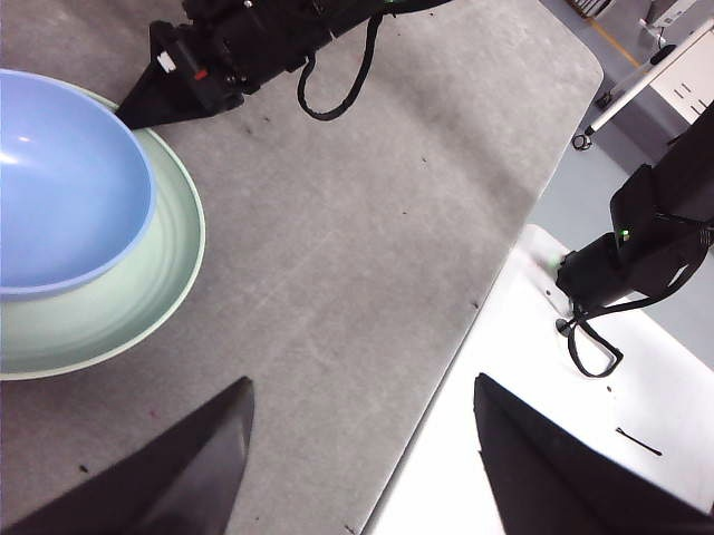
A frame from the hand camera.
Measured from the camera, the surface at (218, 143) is forty centimetres away.
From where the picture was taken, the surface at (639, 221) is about forty-one centimetres away.
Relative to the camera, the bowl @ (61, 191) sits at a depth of thirty-one centimetres.
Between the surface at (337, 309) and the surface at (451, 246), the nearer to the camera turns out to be the surface at (337, 309).
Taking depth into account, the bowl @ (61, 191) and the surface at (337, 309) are twenty centimetres apart.
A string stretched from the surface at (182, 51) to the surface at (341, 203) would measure eighteen centimetres.
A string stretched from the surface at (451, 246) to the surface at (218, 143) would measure twenty-three centimetres.
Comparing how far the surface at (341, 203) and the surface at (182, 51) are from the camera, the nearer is the surface at (182, 51).
